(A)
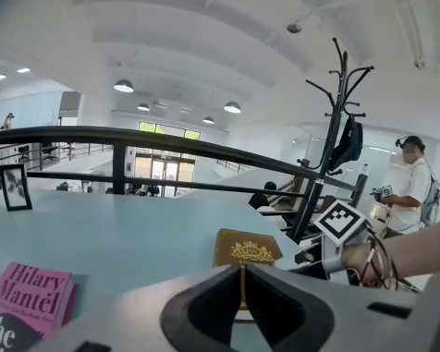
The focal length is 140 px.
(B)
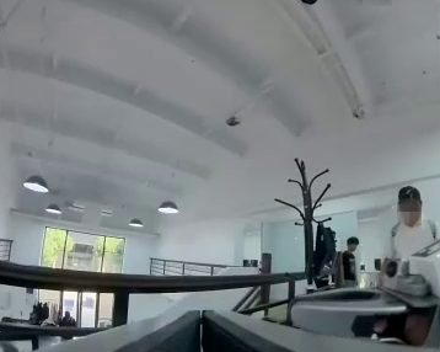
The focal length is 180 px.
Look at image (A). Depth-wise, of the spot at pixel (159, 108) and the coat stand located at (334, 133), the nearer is the coat stand located at (334, 133).
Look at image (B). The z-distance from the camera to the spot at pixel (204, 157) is 4.77m.
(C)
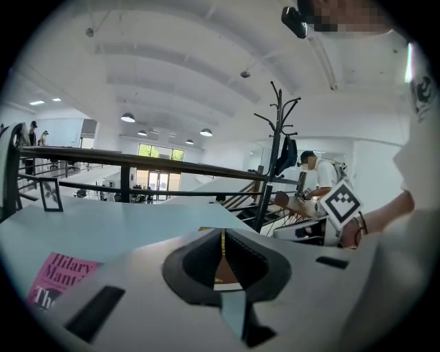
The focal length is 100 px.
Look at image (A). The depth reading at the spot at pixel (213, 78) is 4.28m.
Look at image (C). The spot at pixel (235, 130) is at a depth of 4.36m.
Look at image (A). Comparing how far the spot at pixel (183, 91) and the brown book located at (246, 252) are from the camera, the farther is the spot at pixel (183, 91).
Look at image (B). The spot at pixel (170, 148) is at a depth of 4.42m.
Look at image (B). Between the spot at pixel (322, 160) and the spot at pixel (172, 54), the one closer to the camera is the spot at pixel (172, 54).
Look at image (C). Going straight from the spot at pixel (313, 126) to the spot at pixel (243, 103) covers 2.70m.
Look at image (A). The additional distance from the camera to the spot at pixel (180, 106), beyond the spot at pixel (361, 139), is 5.45m.
